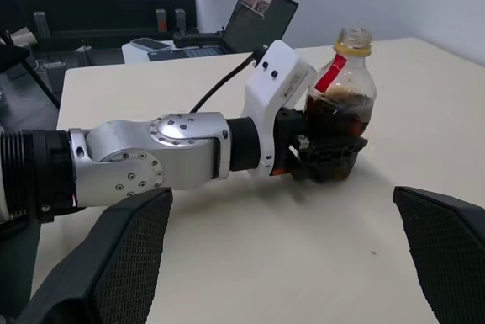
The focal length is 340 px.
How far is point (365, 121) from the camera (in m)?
0.321
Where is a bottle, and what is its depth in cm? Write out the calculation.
Position in the image: (342, 93)
Opposite edges: (340, 32), (340, 136)
Apparent size = 136 - 32 = 104 px
True size ≈ 9.7 cm
Depth = focal length · true size / apparent size = 340 · 9.7 / 104 = 31.7 cm
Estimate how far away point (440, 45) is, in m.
0.734
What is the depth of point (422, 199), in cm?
8.9
